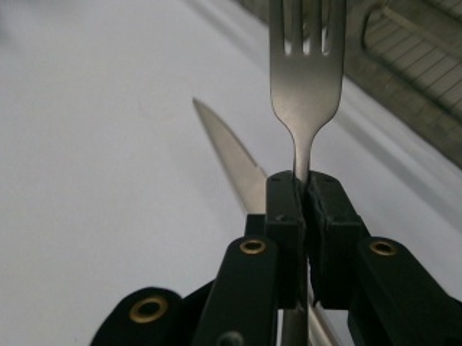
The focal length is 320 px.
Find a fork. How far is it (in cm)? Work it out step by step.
Location: (305, 68)
Opposite edges: (272, 95), (340, 95)
Size in pixels = 340 - 272 = 68 px
True size ≈ 2.2 cm
Distance = focal length * true size / size in pixels = 320 * 2.2 / 68 = 10.4 cm
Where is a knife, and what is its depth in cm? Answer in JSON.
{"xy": [246, 175], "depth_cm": 19.0}
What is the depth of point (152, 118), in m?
0.21
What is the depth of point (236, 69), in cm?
22.9
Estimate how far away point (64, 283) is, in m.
0.17
